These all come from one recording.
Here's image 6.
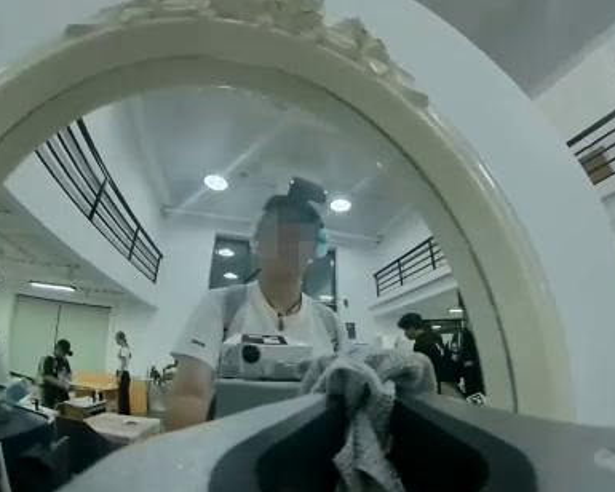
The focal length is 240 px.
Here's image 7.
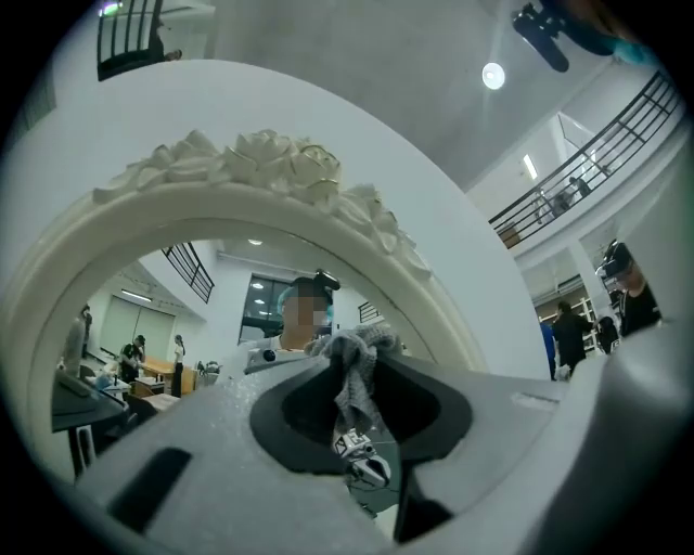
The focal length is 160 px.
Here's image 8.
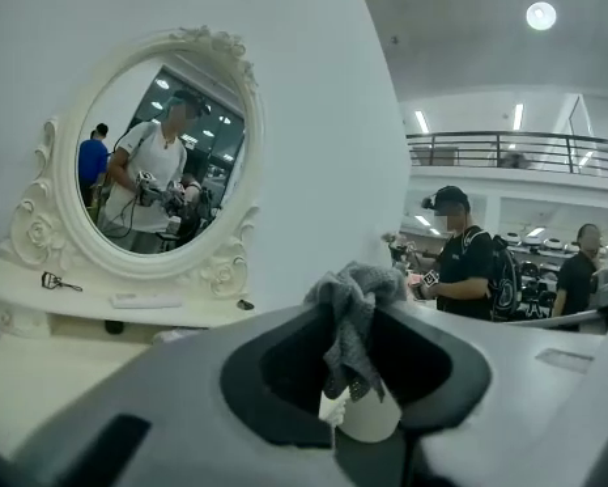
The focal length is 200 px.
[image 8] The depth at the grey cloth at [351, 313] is 10.3 cm.
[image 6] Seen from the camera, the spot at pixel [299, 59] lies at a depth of 18.4 cm.
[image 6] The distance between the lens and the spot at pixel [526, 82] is 249.4 cm.
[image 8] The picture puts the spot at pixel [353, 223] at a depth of 106.8 cm.
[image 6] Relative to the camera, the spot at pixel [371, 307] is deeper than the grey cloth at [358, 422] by 603.7 cm.
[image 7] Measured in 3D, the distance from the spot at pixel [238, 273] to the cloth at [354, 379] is 616.3 cm.
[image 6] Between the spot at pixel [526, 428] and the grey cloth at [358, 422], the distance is 6.4 cm.
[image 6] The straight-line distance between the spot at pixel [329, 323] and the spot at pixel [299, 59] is 56.6 cm.
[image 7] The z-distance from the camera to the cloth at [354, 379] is 9.5 cm.
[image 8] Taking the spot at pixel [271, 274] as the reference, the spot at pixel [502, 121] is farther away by 153.8 cm.
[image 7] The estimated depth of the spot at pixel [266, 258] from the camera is 519.0 cm.
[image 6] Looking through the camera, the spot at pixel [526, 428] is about 3.7 cm away.
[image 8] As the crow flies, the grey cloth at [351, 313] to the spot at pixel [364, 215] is 110.5 cm.
